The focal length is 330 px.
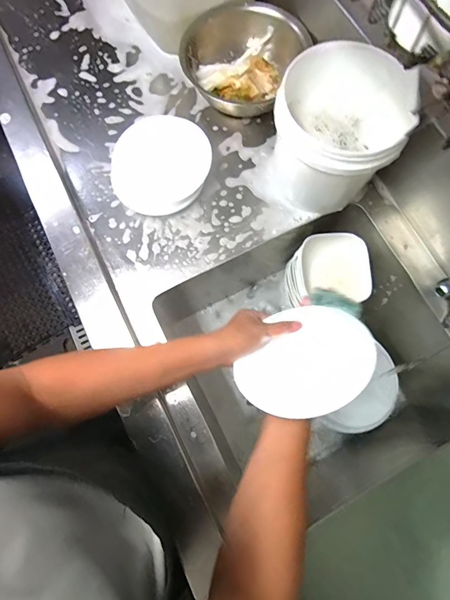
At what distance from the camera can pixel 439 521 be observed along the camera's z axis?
0.661 metres

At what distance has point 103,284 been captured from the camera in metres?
0.640

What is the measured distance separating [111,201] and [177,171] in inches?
6.28

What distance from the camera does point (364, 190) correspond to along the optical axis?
689 mm

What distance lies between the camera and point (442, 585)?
1.958ft

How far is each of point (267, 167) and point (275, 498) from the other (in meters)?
0.609

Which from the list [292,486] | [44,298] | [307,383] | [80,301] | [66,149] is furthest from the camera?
[44,298]

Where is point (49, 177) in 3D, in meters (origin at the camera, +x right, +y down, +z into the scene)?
(-0.363, -0.254, 0.685)

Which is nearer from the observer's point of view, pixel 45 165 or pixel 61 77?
pixel 45 165

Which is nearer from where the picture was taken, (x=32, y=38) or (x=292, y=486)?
(x=292, y=486)

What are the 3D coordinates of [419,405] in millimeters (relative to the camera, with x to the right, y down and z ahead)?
(473, 256, 805)

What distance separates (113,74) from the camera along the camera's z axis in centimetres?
77.3

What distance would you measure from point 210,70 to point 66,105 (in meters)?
0.336

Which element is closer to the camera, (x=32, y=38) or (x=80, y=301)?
(x=80, y=301)

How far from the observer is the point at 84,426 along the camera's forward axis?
0.514 meters

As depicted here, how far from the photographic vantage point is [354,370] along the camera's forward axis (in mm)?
417

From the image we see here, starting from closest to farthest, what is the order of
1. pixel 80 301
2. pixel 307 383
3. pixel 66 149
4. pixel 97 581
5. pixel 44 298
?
1. pixel 97 581
2. pixel 307 383
3. pixel 80 301
4. pixel 66 149
5. pixel 44 298

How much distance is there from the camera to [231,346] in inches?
17.96

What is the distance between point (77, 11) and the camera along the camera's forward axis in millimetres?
810

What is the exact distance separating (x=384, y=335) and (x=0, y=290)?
1622 mm

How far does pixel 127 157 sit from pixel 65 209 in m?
0.167

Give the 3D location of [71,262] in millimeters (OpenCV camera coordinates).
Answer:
(-298, -73, 642)

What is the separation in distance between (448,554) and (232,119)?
969 mm
